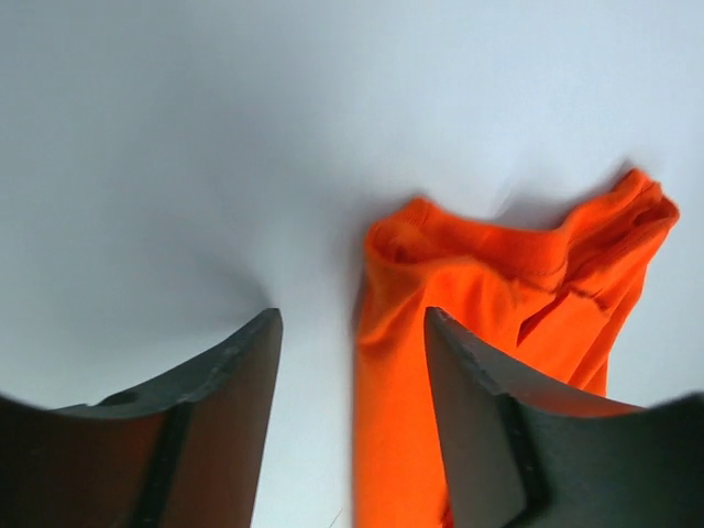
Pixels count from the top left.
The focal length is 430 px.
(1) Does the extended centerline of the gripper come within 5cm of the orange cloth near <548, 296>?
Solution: nope
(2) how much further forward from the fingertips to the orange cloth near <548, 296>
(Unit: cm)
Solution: Around 3.9cm to go.
